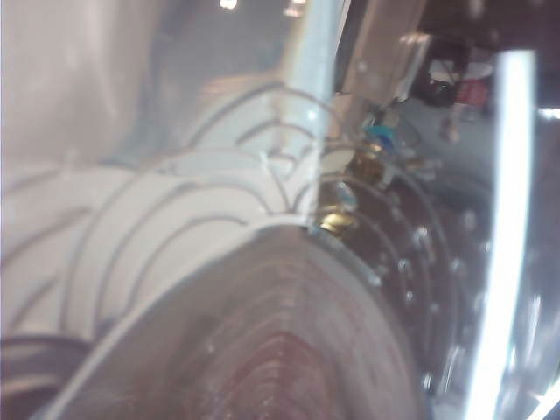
Point (411,50) sits 507 mm from the camera.
The vector from point (411,50) to point (410,53) has a length of 4 mm.
The distance from the camera to point (376,47) is 513 mm.
The estimated depth of point (413,37) from the camera is 497 mm.
The z-distance from the camera to point (410,53) is 509 mm.
